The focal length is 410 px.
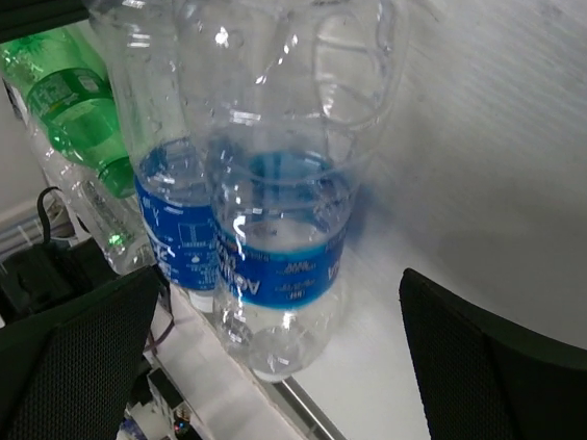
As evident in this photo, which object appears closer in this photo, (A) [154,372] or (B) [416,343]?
(B) [416,343]

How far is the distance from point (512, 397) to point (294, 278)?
0.326 feet

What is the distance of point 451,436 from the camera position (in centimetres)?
9.9

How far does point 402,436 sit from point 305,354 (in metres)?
0.095

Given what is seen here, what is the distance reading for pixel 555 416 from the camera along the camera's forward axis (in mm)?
60

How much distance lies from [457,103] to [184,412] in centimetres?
92.9

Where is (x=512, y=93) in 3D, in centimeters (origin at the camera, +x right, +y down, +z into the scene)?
(6.1, -3.5, 11.3)

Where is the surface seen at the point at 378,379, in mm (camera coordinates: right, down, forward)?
(50, 94, 238)

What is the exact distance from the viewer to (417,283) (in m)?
0.128

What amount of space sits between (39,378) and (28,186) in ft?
2.724

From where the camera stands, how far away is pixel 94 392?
0.330 ft

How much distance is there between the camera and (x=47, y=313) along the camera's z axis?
0.097m

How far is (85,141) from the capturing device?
0.990ft

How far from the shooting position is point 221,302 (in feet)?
0.645

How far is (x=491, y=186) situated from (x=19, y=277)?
18.47 inches

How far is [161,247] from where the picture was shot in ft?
0.714

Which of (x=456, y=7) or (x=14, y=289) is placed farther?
(x=14, y=289)

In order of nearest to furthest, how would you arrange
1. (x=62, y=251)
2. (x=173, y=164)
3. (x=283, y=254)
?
1. (x=283, y=254)
2. (x=173, y=164)
3. (x=62, y=251)

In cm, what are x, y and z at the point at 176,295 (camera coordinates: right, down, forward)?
(-13.6, 8.9, 47.3)

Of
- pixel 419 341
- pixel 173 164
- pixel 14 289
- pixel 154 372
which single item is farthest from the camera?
pixel 154 372

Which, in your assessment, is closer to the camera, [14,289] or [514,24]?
[514,24]

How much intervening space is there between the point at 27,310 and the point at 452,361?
46.1cm

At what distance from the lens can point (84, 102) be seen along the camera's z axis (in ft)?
0.984
